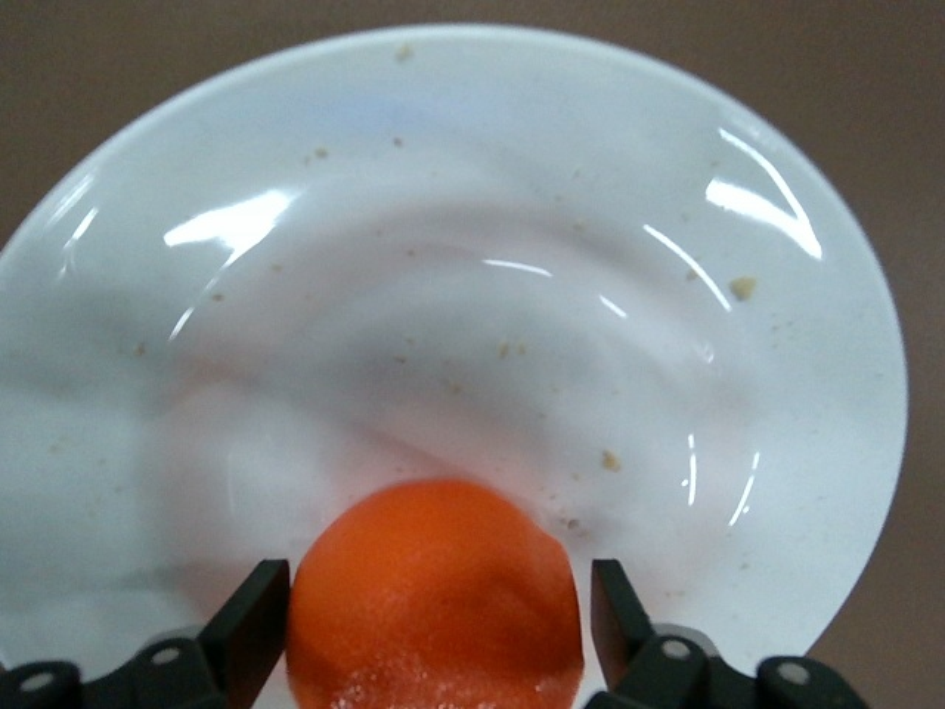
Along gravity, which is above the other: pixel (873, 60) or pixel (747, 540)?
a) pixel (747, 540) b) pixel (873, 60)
a) pixel (747, 540)

